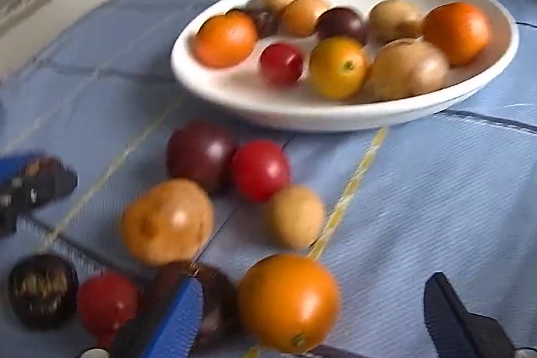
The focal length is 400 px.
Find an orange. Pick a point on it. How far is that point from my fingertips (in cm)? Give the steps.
Where the fingertips would meet: at (317, 287), depth ~ 12.9 cm
Orange: at (289, 303), depth ~ 12.8 cm
Ahead = object depth - fingertip depth = 12.8 - 12.9 = -0.1 cm
Right of the fingertips ~ -0.9 cm
Down from the fingertips ~ 0.5 cm
Distance = sqrt(ahead**2 + right**2 + down**2) = sqrt((-0.1)**2 + (-0.9)**2 + 0.5**2) = 1.0 cm
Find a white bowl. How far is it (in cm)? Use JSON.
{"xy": [376, 113], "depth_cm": 19.0}
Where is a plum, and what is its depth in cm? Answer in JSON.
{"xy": [200, 153], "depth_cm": 19.3}
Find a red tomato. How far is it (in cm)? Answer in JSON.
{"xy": [107, 303], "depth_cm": 14.2}
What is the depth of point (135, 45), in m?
0.398
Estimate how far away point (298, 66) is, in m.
0.252
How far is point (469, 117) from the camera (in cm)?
23.3
